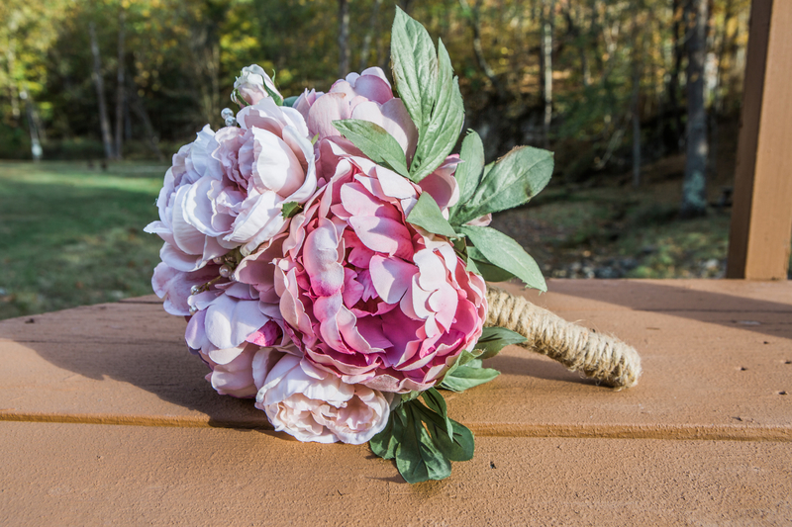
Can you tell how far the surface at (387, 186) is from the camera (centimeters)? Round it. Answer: 35
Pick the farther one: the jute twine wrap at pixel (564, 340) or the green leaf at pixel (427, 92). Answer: jute twine wrap
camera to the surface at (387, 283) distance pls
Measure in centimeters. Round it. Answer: 35
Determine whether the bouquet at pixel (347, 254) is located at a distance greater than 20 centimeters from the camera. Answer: yes
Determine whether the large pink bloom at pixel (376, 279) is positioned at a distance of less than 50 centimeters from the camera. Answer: yes
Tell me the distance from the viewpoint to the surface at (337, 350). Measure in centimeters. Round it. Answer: 35
